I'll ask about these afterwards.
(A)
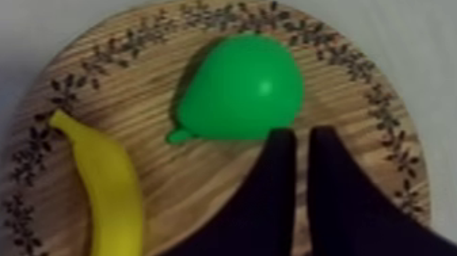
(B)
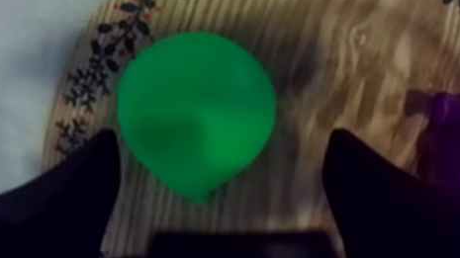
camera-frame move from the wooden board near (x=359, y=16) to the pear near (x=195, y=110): 9 cm left, 5 cm down and 5 cm back
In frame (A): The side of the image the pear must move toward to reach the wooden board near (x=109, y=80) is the left.
